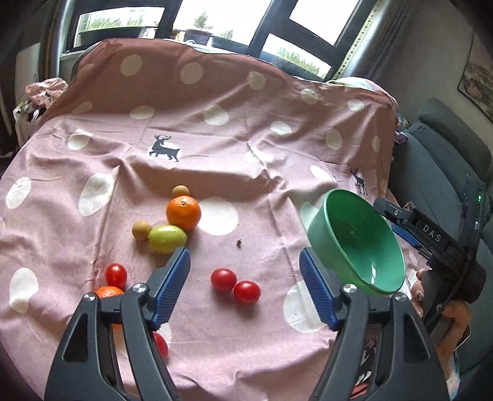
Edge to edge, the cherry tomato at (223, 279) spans 1.1 inches.
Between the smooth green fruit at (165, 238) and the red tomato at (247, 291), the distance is 4.2 inches.
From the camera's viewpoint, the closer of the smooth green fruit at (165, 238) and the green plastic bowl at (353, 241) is the smooth green fruit.
